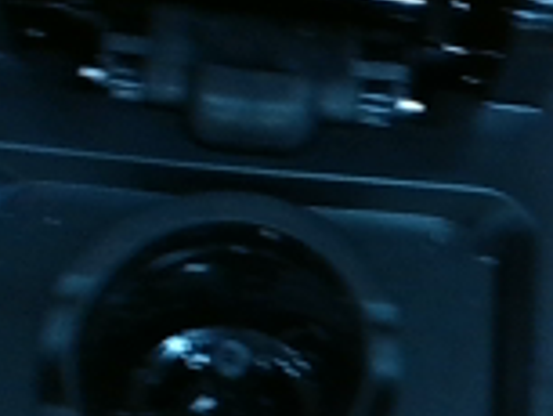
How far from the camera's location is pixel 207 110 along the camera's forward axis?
0.628 ft

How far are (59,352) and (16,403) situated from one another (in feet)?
0.037

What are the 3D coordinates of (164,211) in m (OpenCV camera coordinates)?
(-0.019, 0.001, 0.190)

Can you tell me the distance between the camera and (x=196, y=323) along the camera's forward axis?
216mm

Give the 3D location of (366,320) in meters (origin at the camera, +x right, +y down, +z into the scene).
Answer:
(0.015, 0.019, 0.183)

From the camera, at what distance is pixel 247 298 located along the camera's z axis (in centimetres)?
21.1

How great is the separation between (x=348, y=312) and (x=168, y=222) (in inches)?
1.35

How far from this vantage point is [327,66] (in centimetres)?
19.3

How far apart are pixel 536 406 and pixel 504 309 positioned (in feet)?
0.069

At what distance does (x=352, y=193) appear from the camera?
19.6 centimetres

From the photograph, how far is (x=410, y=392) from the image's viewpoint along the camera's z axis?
0.187m

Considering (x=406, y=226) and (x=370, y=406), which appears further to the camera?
(x=406, y=226)

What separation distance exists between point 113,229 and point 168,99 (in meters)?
0.025

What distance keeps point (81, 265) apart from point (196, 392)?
49 millimetres

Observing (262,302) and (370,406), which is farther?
(262,302)

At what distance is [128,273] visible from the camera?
0.191 m

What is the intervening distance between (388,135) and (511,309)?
38 mm

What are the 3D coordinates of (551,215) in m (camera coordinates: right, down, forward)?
(0.048, 0.001, 0.192)

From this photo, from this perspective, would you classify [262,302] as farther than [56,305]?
Yes

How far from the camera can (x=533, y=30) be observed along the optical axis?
18.6 centimetres

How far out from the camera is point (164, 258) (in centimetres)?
19.5
